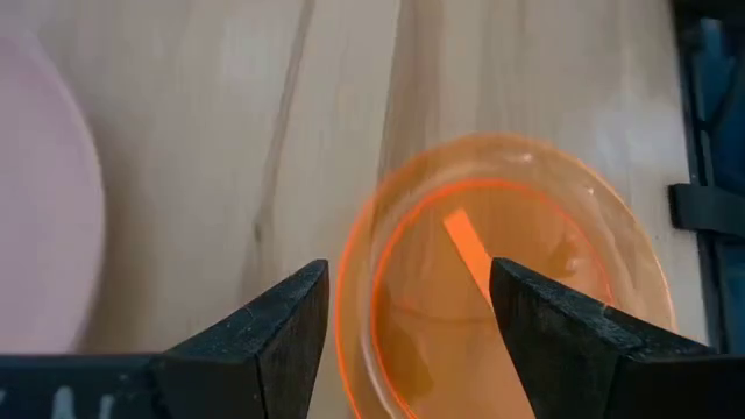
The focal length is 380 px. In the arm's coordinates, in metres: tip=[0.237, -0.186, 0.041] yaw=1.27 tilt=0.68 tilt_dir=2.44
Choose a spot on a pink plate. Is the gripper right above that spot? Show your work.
Pink plate: pixel (50, 170)
Spot straight below the gripper: (365, 290)
Offset right in the image ~ -0.117 m
Offset up in the image ~ 0.041 m
Image right, in the arm's axes = (cos(yaw), sin(yaw)) = (cos(1.27), sin(1.27)) = (0.296, 0.955)
Image up, in the arm's axes = (-sin(yaw), cos(yaw)) = (-0.955, 0.296)
Move = offset right * image right + offset up * image up = -0.117 * (0.296, 0.955) + 0.041 * (-0.955, 0.296) = (-0.074, -0.100) m
Target = tip + move = (0.237, -0.186) + (-0.074, -0.100) = (0.163, -0.286) m
Length of the move = sqrt((-0.074)**2 + (-0.100)**2) = 0.124 m
Lined up (within 0.02 m)? 0.124 >= 0.02, so no
